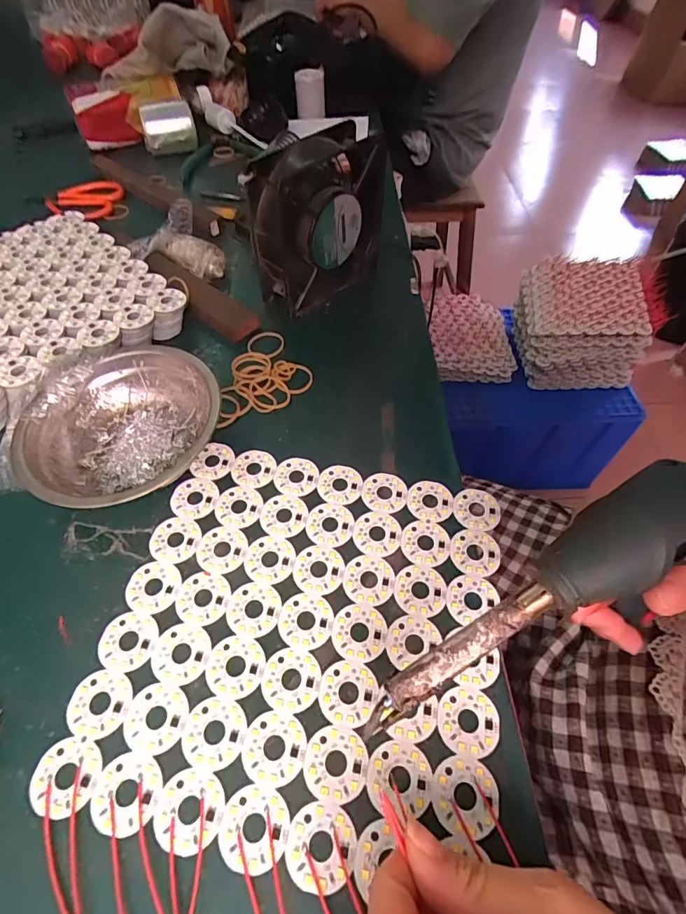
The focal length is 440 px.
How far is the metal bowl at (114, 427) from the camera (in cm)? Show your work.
Opposite edges: (14, 427), (215, 427)
Real span ≈ 13.6 cm
Span in the image = 215 − 14 = 201 px
Distance from the camera = focal length × real span ÷ span in the image = 440 × 13.6 ÷ 201 = 29.8 cm
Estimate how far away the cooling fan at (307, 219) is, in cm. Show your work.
Opposite edges: (317, 132), (317, 308)
Real span ≈ 15.2 cm
Span in the image = 308 − 132 = 176 px
Distance from the camera = focal length × real span ÷ span in the image = 440 × 15.2 ÷ 176 = 38.0 cm
